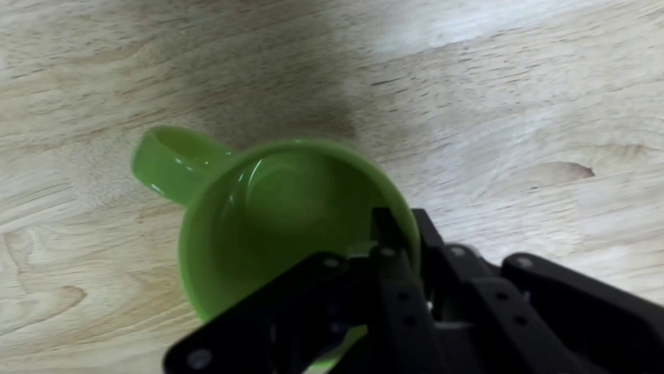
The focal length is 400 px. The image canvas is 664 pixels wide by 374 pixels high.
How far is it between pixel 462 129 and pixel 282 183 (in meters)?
0.128

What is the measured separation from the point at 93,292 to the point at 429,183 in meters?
0.266

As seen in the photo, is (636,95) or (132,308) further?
(132,308)

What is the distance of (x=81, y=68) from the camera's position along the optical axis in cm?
27.0

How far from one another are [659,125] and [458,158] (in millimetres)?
122

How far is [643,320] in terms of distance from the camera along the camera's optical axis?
9.6 centimetres

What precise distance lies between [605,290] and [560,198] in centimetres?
17.8

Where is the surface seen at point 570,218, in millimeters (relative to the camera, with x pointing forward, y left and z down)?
(270, -158, 21)

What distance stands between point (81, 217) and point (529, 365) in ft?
1.025

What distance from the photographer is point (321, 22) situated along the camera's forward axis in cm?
25.2

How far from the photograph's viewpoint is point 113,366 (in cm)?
32.6

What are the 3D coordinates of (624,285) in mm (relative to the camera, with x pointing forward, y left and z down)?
(279, -200, 68)

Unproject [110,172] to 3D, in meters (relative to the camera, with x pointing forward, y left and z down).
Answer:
(0.286, 0.157, -0.011)

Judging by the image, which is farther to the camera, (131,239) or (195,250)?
(131,239)

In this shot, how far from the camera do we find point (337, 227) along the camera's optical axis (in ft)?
0.694

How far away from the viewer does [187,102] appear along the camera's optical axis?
10.63 inches

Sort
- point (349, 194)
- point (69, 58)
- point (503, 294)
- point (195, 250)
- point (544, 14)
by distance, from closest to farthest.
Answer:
point (503, 294) < point (195, 250) < point (349, 194) < point (544, 14) < point (69, 58)

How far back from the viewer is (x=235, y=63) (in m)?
0.262

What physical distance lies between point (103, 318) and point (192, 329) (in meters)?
0.071

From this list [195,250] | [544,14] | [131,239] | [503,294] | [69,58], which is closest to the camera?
[503,294]

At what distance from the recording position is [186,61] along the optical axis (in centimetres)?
26.4

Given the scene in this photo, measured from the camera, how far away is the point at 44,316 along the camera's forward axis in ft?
1.045

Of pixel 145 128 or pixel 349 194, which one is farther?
pixel 145 128
